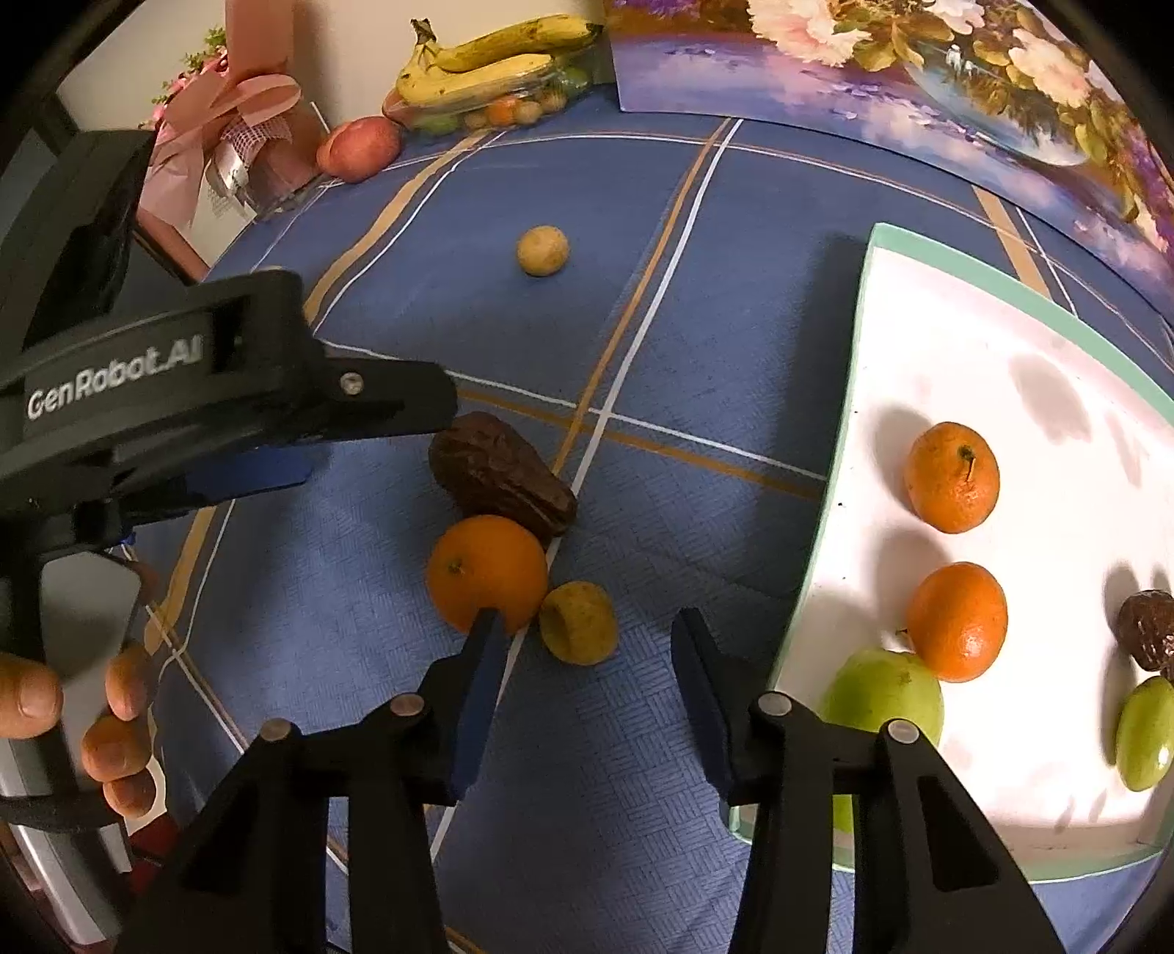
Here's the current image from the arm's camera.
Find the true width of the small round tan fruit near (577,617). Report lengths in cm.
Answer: around 2.3 centimetres
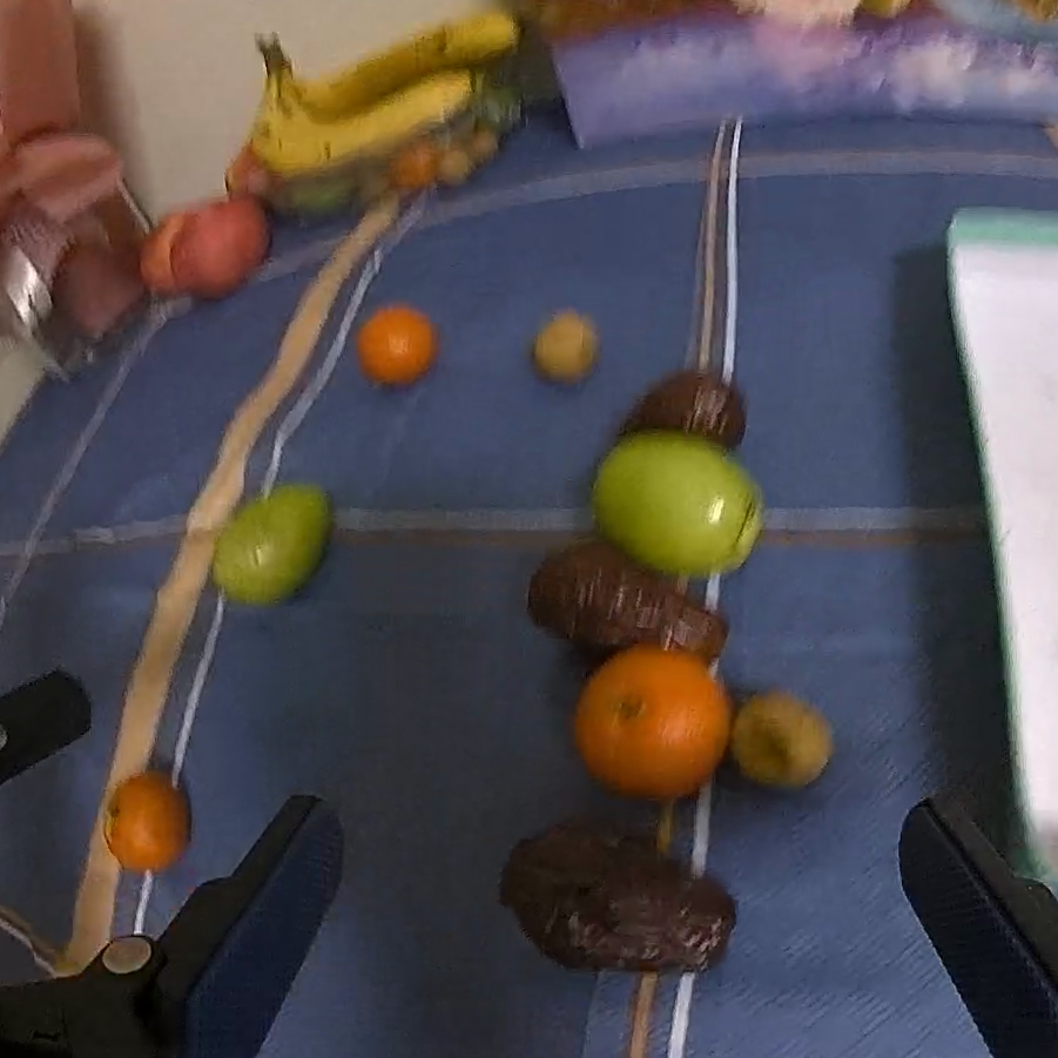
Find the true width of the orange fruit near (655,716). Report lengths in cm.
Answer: around 3.8 centimetres
